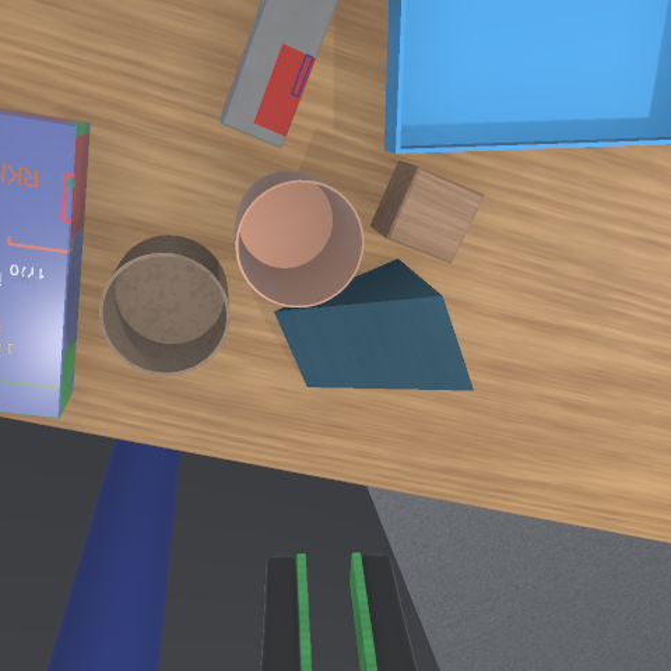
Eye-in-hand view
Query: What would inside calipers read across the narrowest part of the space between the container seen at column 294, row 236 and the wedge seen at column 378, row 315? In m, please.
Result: 0.017 m
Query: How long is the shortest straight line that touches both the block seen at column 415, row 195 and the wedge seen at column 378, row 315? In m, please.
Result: 0.011 m
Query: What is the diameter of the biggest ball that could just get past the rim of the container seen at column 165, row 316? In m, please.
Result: 0.060 m
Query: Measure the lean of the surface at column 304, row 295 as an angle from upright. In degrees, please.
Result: 1 deg
